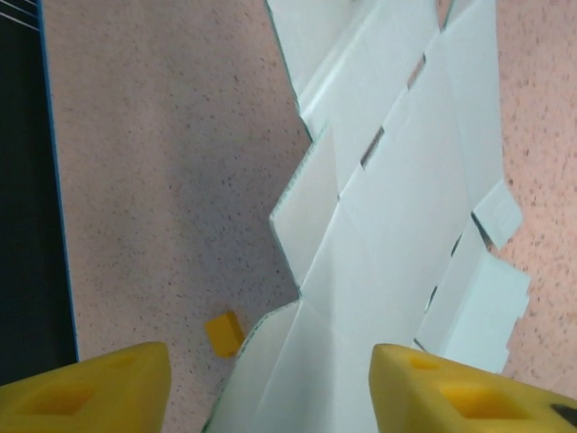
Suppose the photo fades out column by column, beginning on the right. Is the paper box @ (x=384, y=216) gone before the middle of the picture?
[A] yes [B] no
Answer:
A
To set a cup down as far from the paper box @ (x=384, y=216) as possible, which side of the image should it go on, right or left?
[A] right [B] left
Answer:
B
